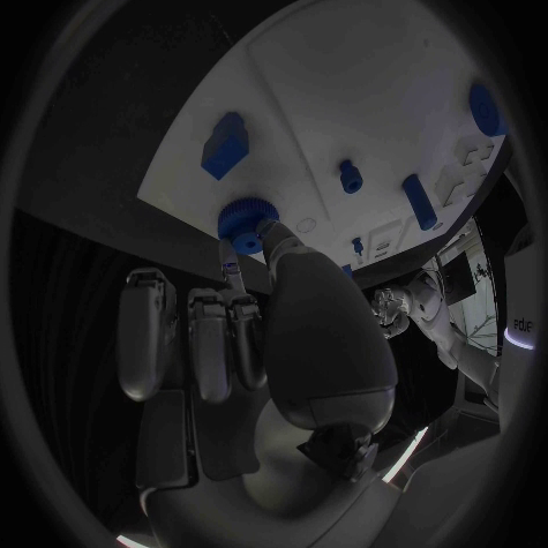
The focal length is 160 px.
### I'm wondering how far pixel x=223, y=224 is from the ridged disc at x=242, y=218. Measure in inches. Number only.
0.7

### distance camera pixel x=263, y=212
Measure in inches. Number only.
5.0

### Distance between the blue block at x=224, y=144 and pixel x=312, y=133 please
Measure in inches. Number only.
1.9

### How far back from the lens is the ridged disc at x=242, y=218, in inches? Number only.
5.0

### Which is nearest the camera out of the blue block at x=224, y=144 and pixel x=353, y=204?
blue block at x=224, y=144

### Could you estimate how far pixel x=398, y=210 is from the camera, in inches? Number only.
6.3

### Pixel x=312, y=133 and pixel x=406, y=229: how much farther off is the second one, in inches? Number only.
4.8

